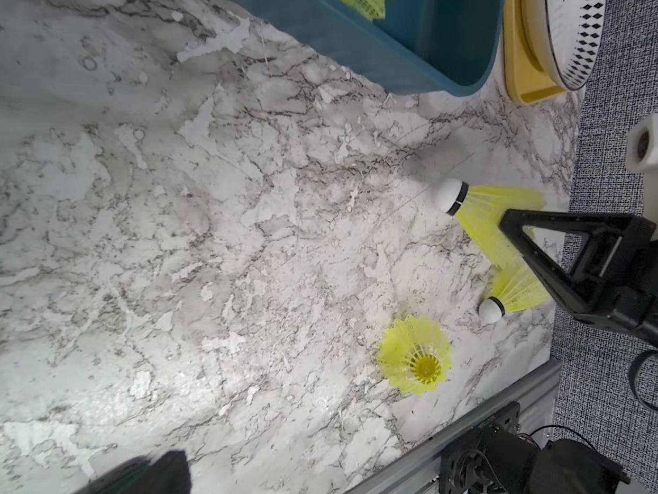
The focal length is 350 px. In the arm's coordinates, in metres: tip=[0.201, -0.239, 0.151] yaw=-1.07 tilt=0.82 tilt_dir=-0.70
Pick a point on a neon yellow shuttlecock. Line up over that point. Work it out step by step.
Neon yellow shuttlecock: at (416, 349)
Going straight down, the gripper lands at: (173, 327)
Error right in the image ≈ 0.195 m
Error up in the image ≈ -0.066 m
Image right, in the arm's axes = (cos(yaw), sin(yaw)) = (cos(-1.07), sin(-1.07)) = (0.480, -0.877)
Image up, in the arm's axes = (-sin(yaw), cos(yaw)) = (0.877, 0.480)
Move = error right × image right + error up × image up = 0.195 × (0.480, -0.877) + (-0.066) × (0.877, 0.480) = (0.036, -0.203) m
Target = tip + move = (0.201, -0.239) + (0.036, -0.203) = (0.237, -0.442) m
Length of the move = √(0.036² + (-0.203)²) = 0.206 m
Lined up to begin with (within 0.02 m)? 0.206 ≥ 0.02, so no
